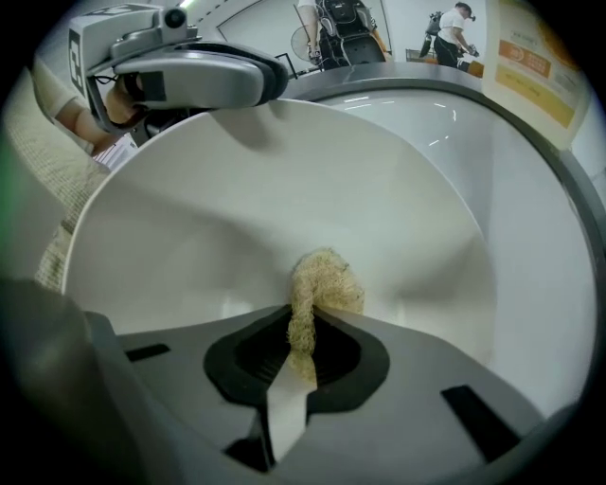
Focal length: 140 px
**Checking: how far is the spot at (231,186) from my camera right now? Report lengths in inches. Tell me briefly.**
The spot at (231,186) is at a depth of 4.3 in.

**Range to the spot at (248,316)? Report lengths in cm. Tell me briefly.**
The spot at (248,316) sits 8.1 cm from the camera.

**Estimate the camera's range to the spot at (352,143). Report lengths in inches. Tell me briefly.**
The z-distance from the camera to the spot at (352,143) is 4.1 in.

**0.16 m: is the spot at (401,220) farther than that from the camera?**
No.

